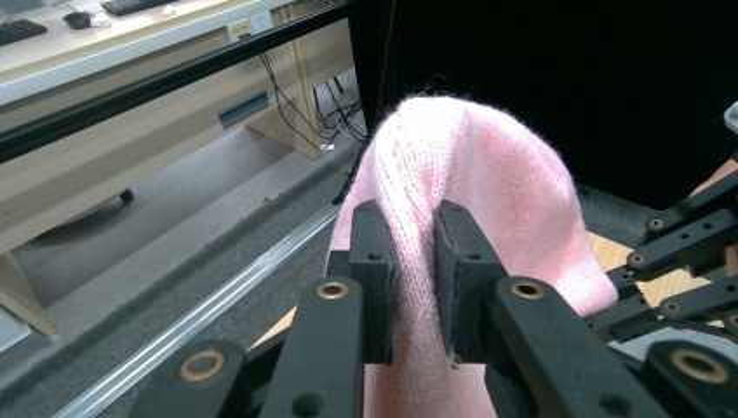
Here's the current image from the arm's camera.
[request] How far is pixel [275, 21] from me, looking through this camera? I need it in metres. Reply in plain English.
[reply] Measured from the camera, pixel [275, 21] is 1.29 m away.
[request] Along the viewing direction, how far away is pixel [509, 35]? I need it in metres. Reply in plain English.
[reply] Pixel [509, 35] is at a depth of 1.19 m.
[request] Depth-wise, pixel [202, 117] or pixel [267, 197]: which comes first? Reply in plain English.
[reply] Looking at pixel [202, 117] and pixel [267, 197], the camera sits closer to pixel [202, 117].
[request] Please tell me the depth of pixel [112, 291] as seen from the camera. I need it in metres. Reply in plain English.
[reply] By my estimate, pixel [112, 291] is 1.28 m from the camera.
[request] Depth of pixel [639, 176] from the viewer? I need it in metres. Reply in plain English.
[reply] The picture puts pixel [639, 176] at a depth of 1.22 m.
